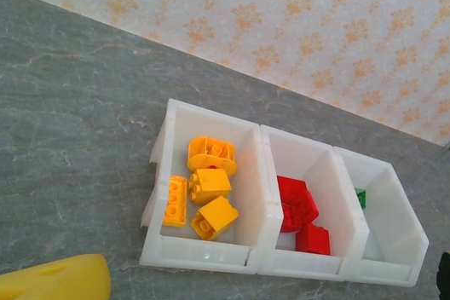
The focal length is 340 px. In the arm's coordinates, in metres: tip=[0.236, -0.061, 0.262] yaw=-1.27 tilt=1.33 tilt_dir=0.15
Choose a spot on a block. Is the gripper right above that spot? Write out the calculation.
Block: at (211, 221)
Where the gripper would land: below the picture
Offset right in the picture ≈ 0.047 m
Offset up in the picture ≈ 0.169 m
Picture right, in the arm's axes = (cos(yaw), sin(yaw)) = (cos(-1.27), sin(-1.27)) = (0.296, -0.955)
Picture up, in the arm's axes = (-sin(yaw), cos(yaw)) = (0.955, 0.296)
Move = offset right × picture right + offset up × picture up = 0.047 × (0.296, -0.955) + 0.169 × (0.955, 0.296) = (0.175, 0.005) m
New position = tip + move = (0.236, -0.061) + (0.175, 0.005) = (0.411, -0.056) m
Length of the move = √(0.175² + 0.005²) = 0.175 m
Lined up (within 0.02 m)? 0.175 ≥ 0.02, so no
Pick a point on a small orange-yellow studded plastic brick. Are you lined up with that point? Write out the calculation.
Small orange-yellow studded plastic brick: at (175, 212)
Where the gripper would land: below the picture
Offset right in the picture ≈ 0.010 m
Offset up in the picture ≈ 0.179 m
Picture right, in the arm's axes = (cos(yaw), sin(yaw)) = (cos(-1.27), sin(-1.27)) = (0.296, -0.955)
Picture up, in the arm's axes = (-sin(yaw), cos(yaw)) = (0.955, 0.296)
Move = offset right × picture right + offset up × picture up = 0.010 × (0.296, -0.955) + 0.179 × (0.955, 0.296) = (0.174, 0.043) m
New position = tip + move = (0.236, -0.061) + (0.174, 0.043) = (0.410, -0.018) m
Length of the move = √(0.174² + 0.043²) = 0.179 m
Lined up (within 0.02 m)? 0.179 ≥ 0.02, so no
